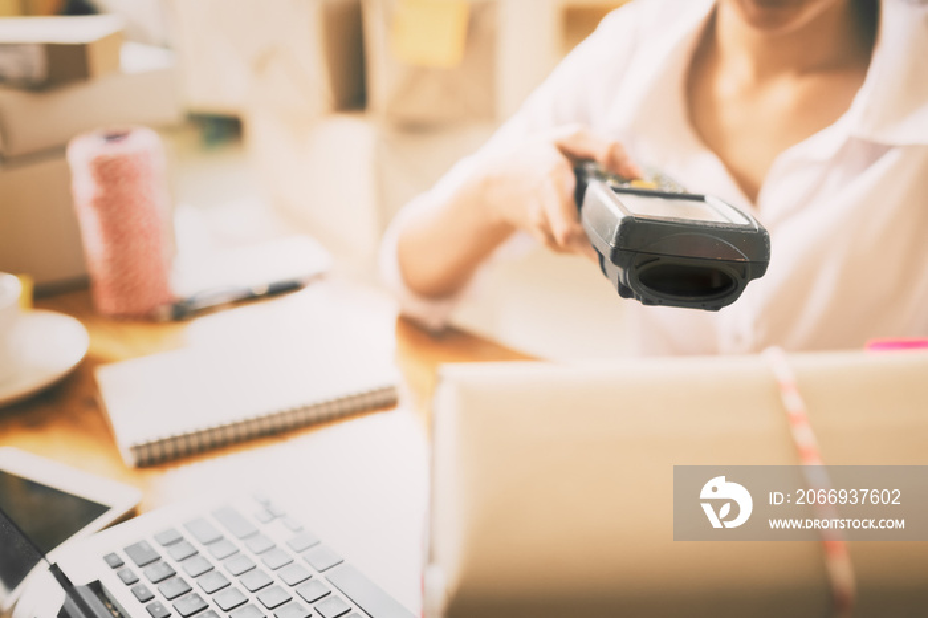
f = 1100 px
Operator: What is the Euclidean distance between the black pen at pixel x=223, y=299 and the spiral notebook at pixel x=236, y=393?
Robot: 150 millimeters.
Operator: Can you estimate how far the barcode scanner at pixel x=670, y=240 is from the pink thread spool at pixel x=123, y=218?
Robot: 409 millimeters.
Operator: Estimate, in the real 3D scene, the distance from the point at x=255, y=285 to the point at x=674, y=147.
Robot: 323 millimeters.
Operator: Could you estimate how far the spiral notebook is from the camera?
Robot: 677 millimeters.
